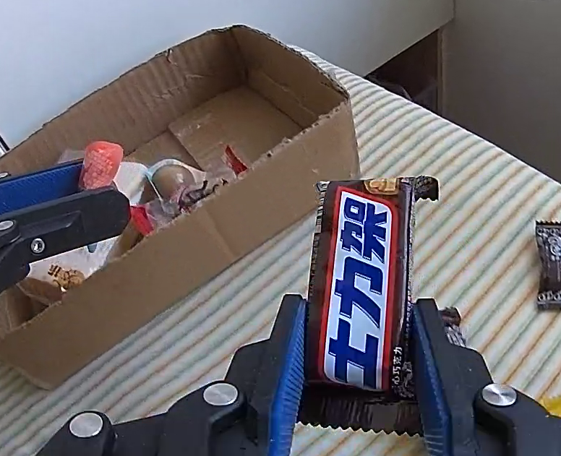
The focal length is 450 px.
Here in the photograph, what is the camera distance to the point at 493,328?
20.3 centimetres

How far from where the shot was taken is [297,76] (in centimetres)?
29.5

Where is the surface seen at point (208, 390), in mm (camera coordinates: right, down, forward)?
(-15, 32, 84)

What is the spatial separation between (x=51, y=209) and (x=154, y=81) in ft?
0.753

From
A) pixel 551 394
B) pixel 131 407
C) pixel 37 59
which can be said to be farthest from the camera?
pixel 37 59

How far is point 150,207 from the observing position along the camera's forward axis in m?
0.266

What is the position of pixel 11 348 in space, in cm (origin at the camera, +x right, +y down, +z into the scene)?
(-14.7, 6.6, 20.1)

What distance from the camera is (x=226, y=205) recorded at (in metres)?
0.227

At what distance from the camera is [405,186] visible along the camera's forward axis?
4.87 inches

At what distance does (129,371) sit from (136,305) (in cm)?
4.1

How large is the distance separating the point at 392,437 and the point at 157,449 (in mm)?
146

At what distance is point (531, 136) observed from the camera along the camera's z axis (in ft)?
2.026

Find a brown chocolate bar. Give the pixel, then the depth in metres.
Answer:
(361, 280), 0.114 metres

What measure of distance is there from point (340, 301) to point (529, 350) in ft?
0.451

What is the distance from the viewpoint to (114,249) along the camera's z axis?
0.261 metres

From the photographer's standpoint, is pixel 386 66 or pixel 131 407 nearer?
pixel 131 407

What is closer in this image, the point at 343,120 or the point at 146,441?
the point at 146,441

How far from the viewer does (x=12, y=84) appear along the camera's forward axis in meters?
0.306

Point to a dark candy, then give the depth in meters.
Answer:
(560, 266), 0.200 meters
